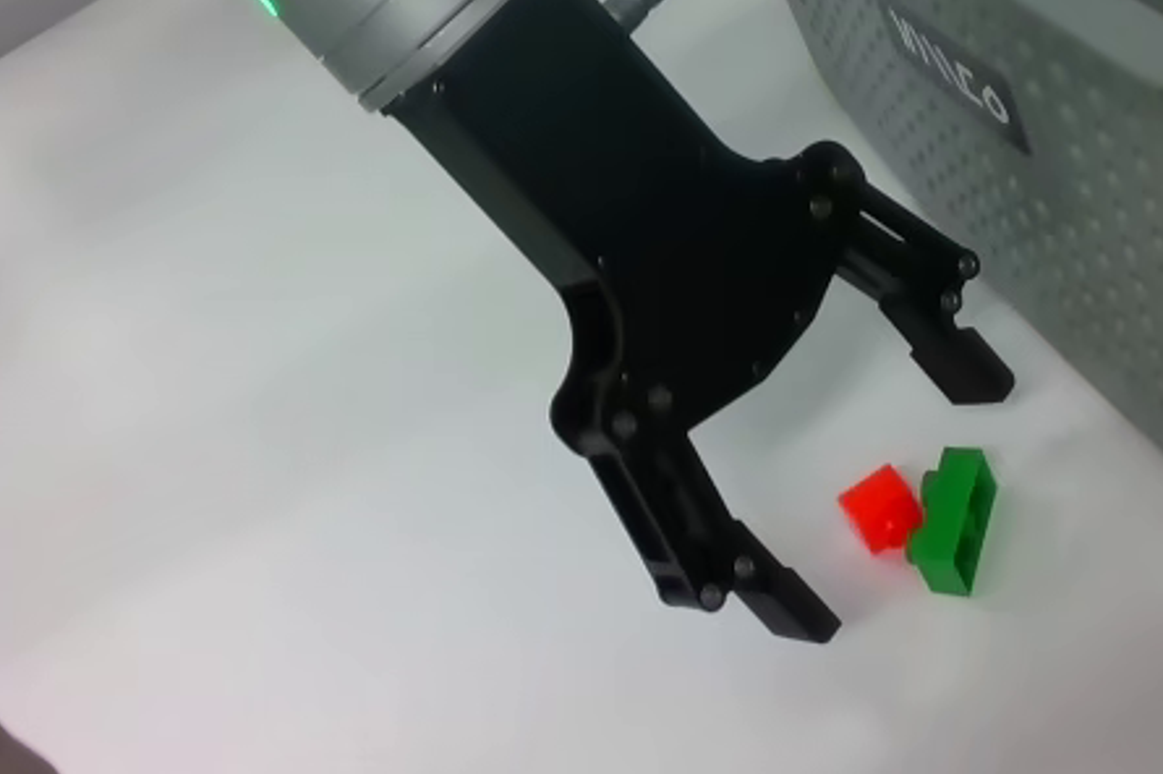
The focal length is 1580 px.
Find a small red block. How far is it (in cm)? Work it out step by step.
Pixel: (879, 511)
Opposite edges: (862, 478), (906, 544)
Size in the image = √((906 - 862)² + (544 - 478)²) = 79 px
Real size ≈ 1.8 cm
Distance = focal length · real size / size in the image = 1580 · 1.8 / 79 = 36.0 cm
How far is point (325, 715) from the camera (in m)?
0.417
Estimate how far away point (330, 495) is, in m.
0.471
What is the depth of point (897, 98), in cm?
38.5
